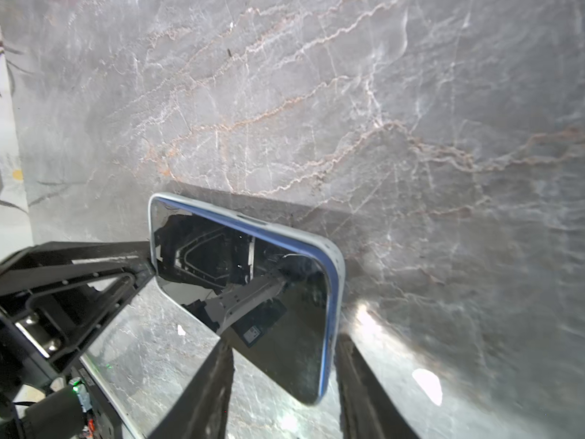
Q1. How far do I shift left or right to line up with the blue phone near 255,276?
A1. 1.2 cm left.

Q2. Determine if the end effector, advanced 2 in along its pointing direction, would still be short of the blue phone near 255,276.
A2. No.

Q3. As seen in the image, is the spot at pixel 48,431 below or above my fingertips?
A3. Below.

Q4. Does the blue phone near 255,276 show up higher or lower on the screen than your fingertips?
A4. Higher.

